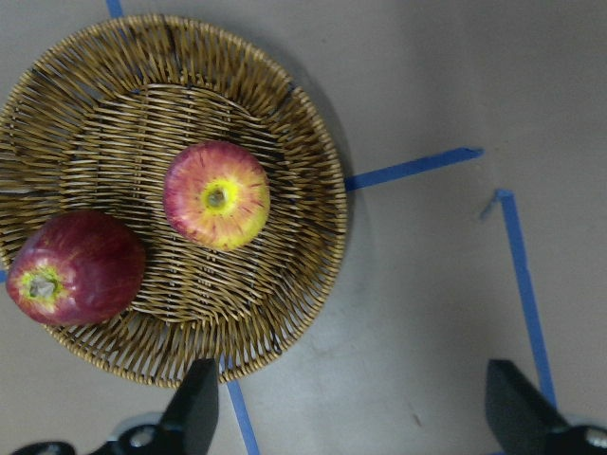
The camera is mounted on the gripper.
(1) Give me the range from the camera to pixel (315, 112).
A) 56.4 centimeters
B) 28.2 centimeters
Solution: B
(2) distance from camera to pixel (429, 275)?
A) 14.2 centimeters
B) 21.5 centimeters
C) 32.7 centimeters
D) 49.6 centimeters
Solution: C
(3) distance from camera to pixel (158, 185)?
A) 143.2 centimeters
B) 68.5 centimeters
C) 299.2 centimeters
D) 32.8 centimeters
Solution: D
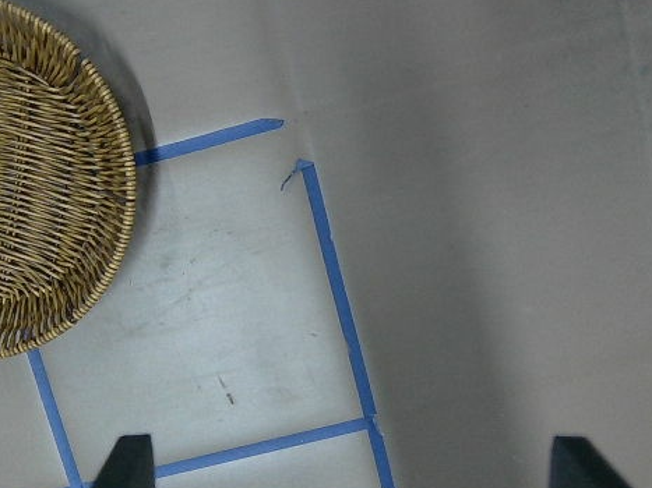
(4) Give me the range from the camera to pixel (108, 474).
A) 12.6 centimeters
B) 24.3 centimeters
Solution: A
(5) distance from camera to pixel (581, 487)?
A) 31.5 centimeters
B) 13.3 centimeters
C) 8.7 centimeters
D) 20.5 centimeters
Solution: B
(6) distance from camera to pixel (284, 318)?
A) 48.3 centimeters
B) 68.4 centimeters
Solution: A
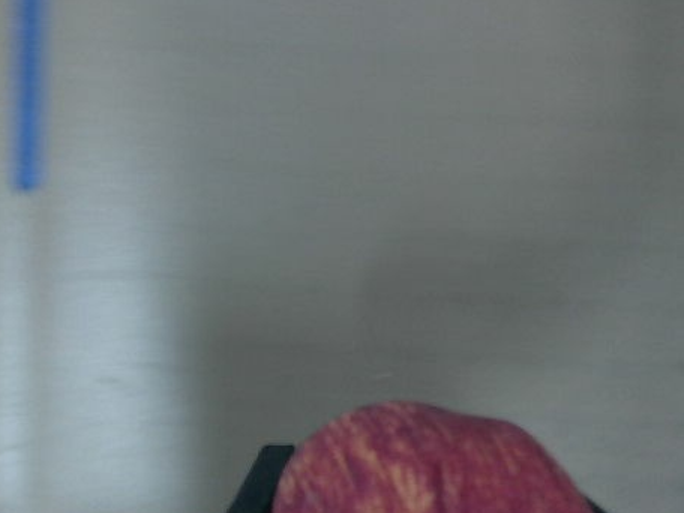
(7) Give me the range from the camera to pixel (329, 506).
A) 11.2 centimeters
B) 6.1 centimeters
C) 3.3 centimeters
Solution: A
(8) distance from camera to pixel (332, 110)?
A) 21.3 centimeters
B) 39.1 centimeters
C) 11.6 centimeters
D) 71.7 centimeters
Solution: A
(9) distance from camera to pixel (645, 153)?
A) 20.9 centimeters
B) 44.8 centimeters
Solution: A
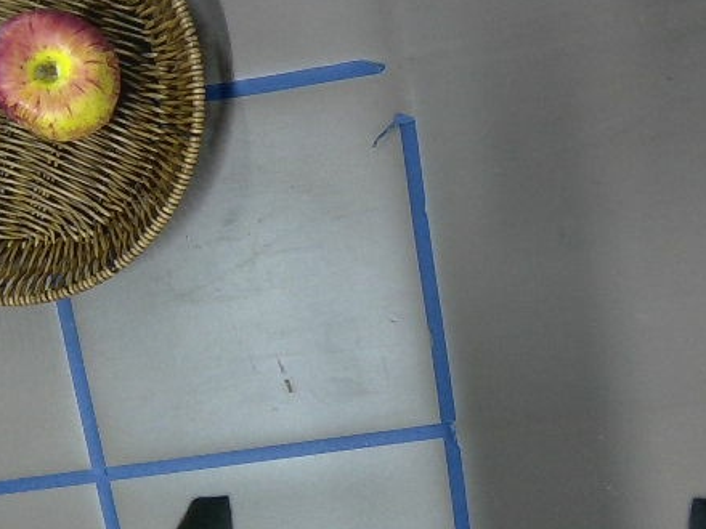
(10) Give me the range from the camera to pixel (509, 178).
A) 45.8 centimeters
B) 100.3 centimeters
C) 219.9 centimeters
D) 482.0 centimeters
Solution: A
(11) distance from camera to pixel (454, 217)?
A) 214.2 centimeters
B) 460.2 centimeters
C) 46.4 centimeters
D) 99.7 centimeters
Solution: C
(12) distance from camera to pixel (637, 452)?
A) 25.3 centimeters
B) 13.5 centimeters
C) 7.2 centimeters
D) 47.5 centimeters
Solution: D
